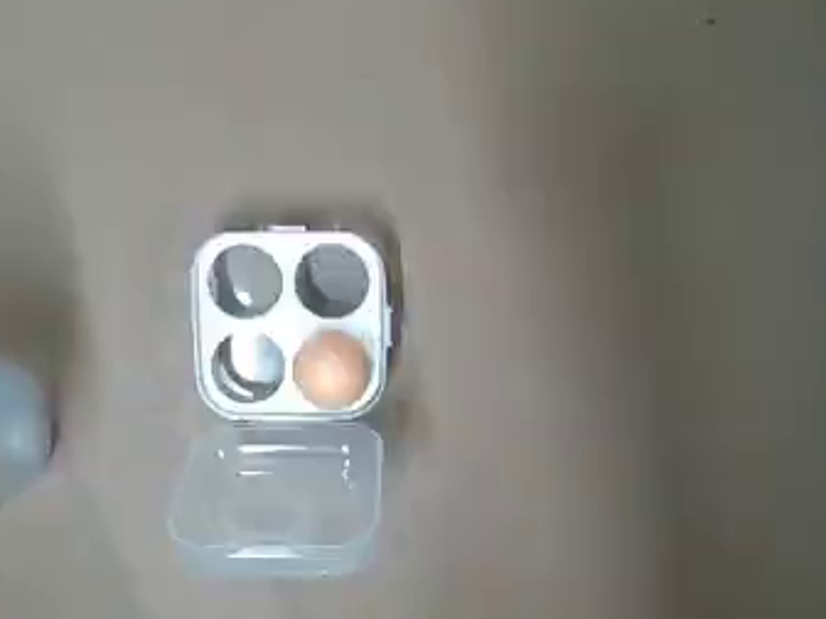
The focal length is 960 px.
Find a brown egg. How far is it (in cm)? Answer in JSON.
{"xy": [333, 362], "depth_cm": 50.6}
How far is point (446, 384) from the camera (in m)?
0.55
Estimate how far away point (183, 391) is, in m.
0.56
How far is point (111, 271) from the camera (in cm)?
54.9
